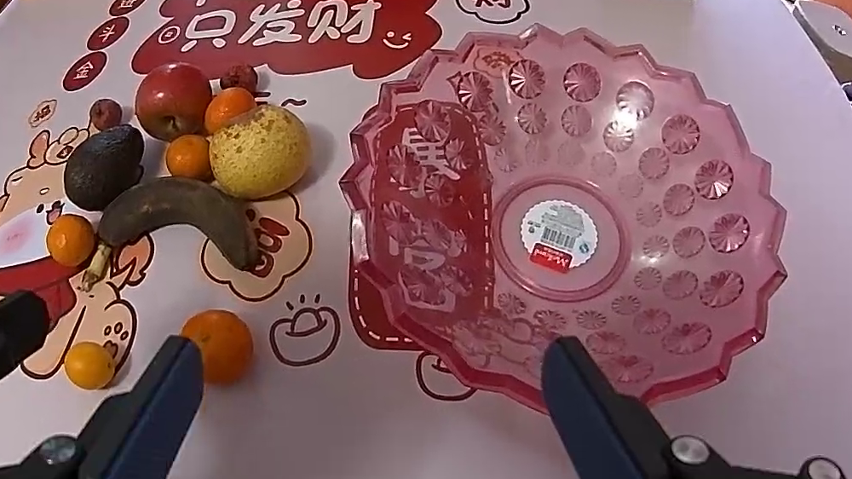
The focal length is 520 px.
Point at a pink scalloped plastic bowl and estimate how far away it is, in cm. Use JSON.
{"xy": [538, 187], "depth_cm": 35.8}
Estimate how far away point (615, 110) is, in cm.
34.9
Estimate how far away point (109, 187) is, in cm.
35.6
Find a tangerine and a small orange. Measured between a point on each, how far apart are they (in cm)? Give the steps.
Tangerine: pixel (70, 240), depth ≈ 33.5 cm
Small orange: pixel (221, 337), depth ≈ 28.3 cm
Difference in the image plane ≈ 14.4 cm
Depth difference = 33.5 - 28.3 = 5.2 cm
Distance = sqrt(difference in the image plane^2 + depth difference^2) = sqrt(14.4^2 + 5.2^2) = 15.3 cm
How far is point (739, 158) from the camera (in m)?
0.283
